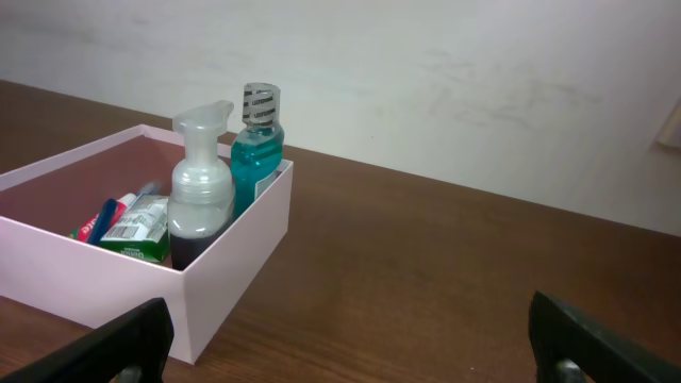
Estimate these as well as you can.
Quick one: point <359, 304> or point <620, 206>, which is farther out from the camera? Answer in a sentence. I think point <620, 206>.
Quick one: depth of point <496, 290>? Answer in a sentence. Point <496, 290> sits about 14.9 in away.
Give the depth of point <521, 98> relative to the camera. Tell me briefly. 20.7 in.
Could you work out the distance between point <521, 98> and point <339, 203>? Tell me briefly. 12.7 in or so.
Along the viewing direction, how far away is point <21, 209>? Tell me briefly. Close to 11.3 in.
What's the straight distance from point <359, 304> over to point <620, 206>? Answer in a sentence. The distance is about 20.1 in.
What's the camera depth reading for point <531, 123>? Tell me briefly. 21.2 in, roughly.
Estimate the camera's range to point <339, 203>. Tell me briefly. 19.4 in or so.
